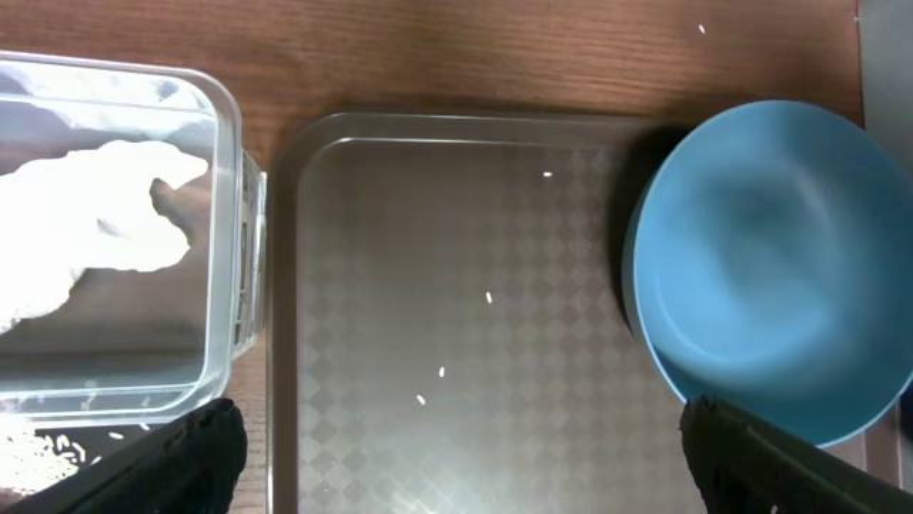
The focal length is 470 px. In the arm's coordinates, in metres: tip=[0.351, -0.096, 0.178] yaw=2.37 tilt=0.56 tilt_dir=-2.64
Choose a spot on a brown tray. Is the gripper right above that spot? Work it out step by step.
Brown tray: at (448, 222)
Spot straight below the gripper: (402, 337)
Error right in the image: about 0.027 m
Error up in the image: about 0.070 m
Image right, in the arm's axes = (cos(yaw), sin(yaw)) = (cos(2.37), sin(2.37)) = (-0.717, 0.697)
Image up, in the arm's axes = (-sin(yaw), cos(yaw)) = (-0.697, -0.717)
Move = error right * image right + error up * image up = 0.027 * (-0.717, 0.697) + 0.070 * (-0.697, -0.717) = (-0.068, -0.031) m
Target = tip + move = (0.351, -0.096) + (-0.068, -0.031) = (0.283, -0.127) m
Length of the move = sqrt((-0.068)^2 + (-0.031)^2) = 0.075 m
Lined up (within 0.02 m)? 0.075 >= 0.02, so no
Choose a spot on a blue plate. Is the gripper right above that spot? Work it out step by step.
Blue plate: at (768, 247)
Spot straight below the gripper: (402, 337)
Error right in the image: about 0.249 m
Error up in the image: about 0.060 m
Image right, in the arm's axes = (cos(yaw), sin(yaw)) = (cos(2.37), sin(2.37)) = (-0.717, 0.697)
Image up, in the arm's axes = (-sin(yaw), cos(yaw)) = (-0.697, -0.717)
Move = error right * image right + error up * image up = 0.249 * (-0.717, 0.697) + 0.060 * (-0.697, -0.717) = (-0.220, 0.131) m
Target = tip + move = (0.351, -0.096) + (-0.220, 0.131) = (0.131, 0.035) m
Length of the move = sqrt((-0.220)^2 + 0.131^2) = 0.256 m
Lined up (within 0.02 m)? 0.256 >= 0.02, so no
